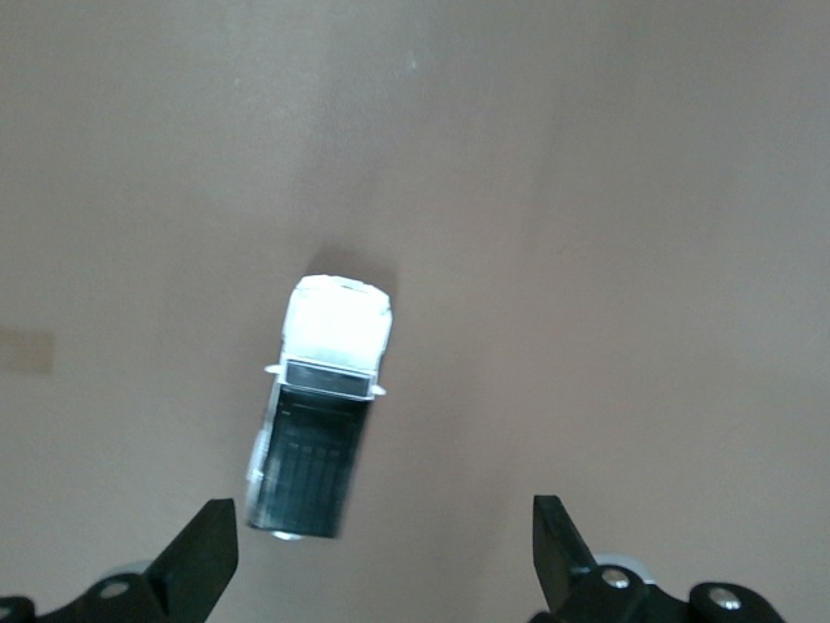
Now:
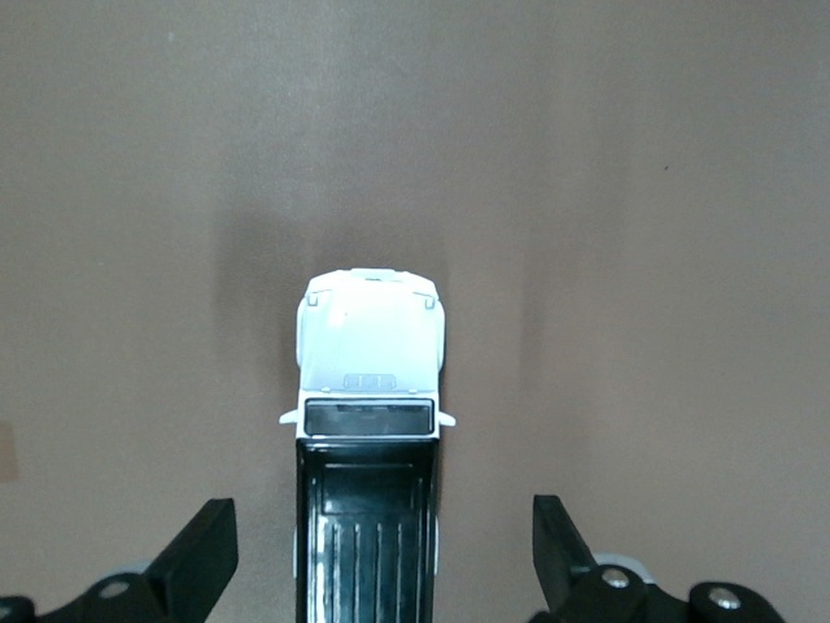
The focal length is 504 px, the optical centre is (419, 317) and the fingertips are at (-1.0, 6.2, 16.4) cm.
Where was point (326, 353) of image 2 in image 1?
[306, 331]
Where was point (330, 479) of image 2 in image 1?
[294, 413]
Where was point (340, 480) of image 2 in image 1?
[301, 415]
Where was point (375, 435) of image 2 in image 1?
[330, 391]
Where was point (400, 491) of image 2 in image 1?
[339, 429]
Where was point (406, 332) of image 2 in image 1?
[362, 327]
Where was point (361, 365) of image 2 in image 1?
[327, 344]
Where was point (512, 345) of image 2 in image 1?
[434, 348]
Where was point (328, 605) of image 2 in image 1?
[275, 496]
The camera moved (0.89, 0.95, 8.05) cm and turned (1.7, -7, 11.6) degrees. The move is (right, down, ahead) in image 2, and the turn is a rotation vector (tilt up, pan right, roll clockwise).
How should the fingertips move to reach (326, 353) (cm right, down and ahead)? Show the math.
In image 1: (306, 331)
Lens distortion: small
Without the rotation = (306, 331) rotated by (-1.7, 7, -11.6) degrees = (375, 361)
Disparity in x = 375 − 326 = 49 px
Pixels from centre = 375 − 419 = -44 px
Depth = (focal length × move right − pixels from centre × move ahead) / disparity = (504 × 0.89 − (-44) × 8.05) / 49 = (448.56 − (-354.2)) / 49 = 802.76 / 49 = 16.4 cm
Right of the camera = (x − centre x) × depth / focal length = (326 − 419) × 16.4 / 504 = -3.0 cm
Down from the camera = (y − centre y) × depth / focal length = (353 − 317) × 16.4 / 504 = 1.2 cm
From the fingertips = (right, down, depth) − fingertips = (-3.0, 1.2, 16.4) − (-1.0, 6.2, 16.4) = (-2.0, -5.0, 0.0) cm
Is that point where the fingertips would close? no
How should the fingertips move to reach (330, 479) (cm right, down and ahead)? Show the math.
In image 1: (294, 413)
Lens distortion: small
Without the rotation = (294, 413) rotated by (-1.7, 7, -11.6) degrees = (380, 443)
Disparity in x = 380 − 330 = 50 px
Pixels from centre = 380 − 419 = -39 px
Depth = (focal length × move right − pixels from centre × move ahead) / disparity = (504 × 0.89 − (-39) × 8.05) / 50 = (448.56 − (-313.95)) / 50 = 762.51 / 50 = 15.3 cm
Right of the camera = (x − centre x) × depth / focal length = (330 − 419) × 15.3 / 504 = -2.7 cm
Down from the camera = (y − centre y) × depth / focal length = (479 − 317) × 15.3 / 504 = 4.9 cm
From the fingertips = (right, down, depth) − fingertips = (-2.7, 4.9, 15.3) − (-1.0, 6.2, 16.4) = (-1.7, -1.3, -1.1) cm
Is that point where the fingertips would close? maybe
